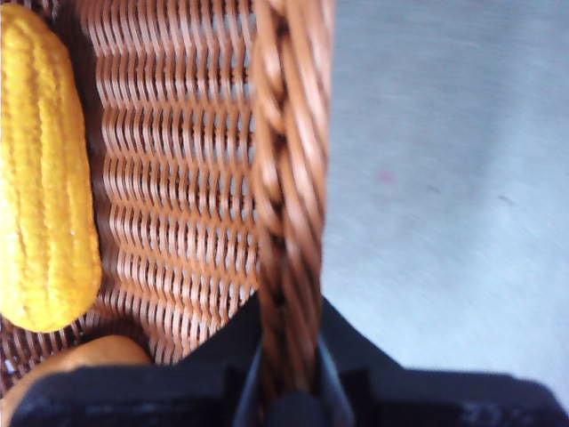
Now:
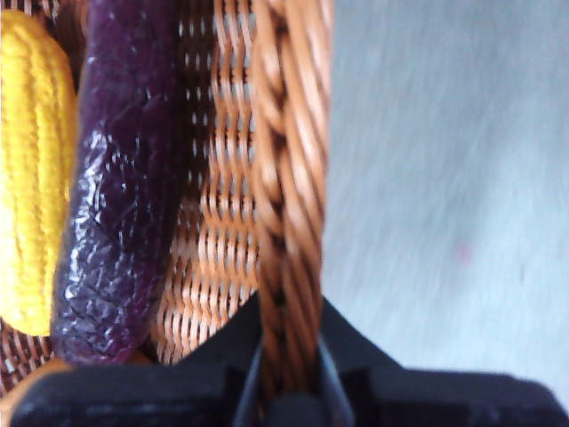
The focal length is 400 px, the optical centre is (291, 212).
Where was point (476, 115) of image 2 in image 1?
[394, 64]
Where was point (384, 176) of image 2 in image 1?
hidden
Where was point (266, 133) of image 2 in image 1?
moved
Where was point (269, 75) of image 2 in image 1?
moved
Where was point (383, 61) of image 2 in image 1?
hidden
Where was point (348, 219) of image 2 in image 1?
hidden
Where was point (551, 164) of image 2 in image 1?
[455, 101]
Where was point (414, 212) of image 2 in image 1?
[350, 147]
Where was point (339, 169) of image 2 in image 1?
hidden
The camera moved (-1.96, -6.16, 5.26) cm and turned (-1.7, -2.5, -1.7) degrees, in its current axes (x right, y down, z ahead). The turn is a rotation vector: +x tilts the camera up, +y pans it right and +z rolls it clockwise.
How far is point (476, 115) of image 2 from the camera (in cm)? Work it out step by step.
Match in image 1: (394, 64)
Lens distortion: small
Corrected for the turn = (394, 64) rotated by (1.7, 2.5, 1.7) degrees = (419, 52)
Parallax in y = 52 - 115 = -63 px
Pixels from centre = 52 - 212 = -160 px
Depth = (focal length * move down - pixels from centre * move ahead) / parallax = (400 * (-6.16) - (-160) * 5.26) / (-63) = (-2464 - (-841.6)) / (-63) = -1622.4 / (-63) = 25.8 cm
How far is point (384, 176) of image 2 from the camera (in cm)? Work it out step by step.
Match in image 1: hidden, so can't triangulate
Estimated depth ≈ 27.5 cm
